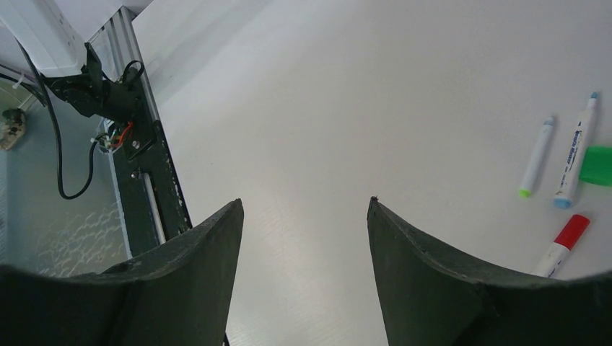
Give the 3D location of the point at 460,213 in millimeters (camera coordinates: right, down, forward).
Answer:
(152, 40, 308)

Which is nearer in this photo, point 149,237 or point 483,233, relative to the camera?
point 483,233

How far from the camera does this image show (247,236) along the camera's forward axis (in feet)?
1.341

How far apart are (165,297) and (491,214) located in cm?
30.9

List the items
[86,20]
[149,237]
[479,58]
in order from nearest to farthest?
[479,58] → [149,237] → [86,20]

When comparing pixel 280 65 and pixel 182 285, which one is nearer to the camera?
pixel 182 285

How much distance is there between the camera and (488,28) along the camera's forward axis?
344 millimetres

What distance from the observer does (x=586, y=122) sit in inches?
10.99

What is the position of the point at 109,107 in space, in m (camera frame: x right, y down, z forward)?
(-0.337, -0.111, 0.522)

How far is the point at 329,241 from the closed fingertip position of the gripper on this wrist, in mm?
220

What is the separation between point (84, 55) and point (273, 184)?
1.119 feet

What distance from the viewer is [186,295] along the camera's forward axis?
7.8 cm

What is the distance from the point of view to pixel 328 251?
0.357 meters

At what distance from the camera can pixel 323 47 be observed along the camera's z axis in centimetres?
43.6

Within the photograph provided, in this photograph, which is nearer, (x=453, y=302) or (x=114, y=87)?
(x=453, y=302)

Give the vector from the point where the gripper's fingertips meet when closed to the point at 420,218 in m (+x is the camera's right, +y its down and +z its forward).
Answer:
(0.118, 0.031, 0.174)

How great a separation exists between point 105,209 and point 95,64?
0.244 metres

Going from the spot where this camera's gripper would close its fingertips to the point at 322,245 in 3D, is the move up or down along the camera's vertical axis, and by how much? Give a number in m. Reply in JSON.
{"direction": "down", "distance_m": 0.067}

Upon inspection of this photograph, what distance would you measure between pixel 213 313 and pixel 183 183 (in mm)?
417

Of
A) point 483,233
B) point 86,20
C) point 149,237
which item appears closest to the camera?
point 483,233

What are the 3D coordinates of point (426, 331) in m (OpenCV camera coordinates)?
(0.029, 0.040, 0.077)

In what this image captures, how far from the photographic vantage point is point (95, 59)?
483mm

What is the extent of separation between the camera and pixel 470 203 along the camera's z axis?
1.007ft

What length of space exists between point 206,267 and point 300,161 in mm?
313

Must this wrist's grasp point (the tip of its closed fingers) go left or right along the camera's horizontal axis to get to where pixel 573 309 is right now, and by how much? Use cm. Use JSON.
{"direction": "right", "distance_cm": 3.5}

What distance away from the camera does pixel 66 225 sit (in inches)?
22.98

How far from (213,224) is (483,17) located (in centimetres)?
38.7
